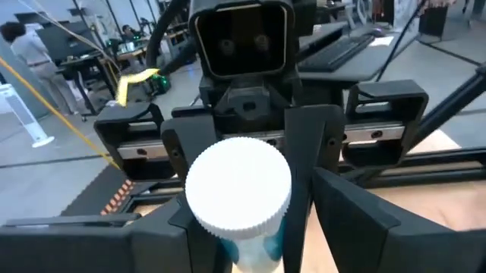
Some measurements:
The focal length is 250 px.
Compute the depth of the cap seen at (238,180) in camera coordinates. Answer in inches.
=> Around 2.4 inches
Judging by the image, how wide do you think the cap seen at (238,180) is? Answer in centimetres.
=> Around 2.6 centimetres
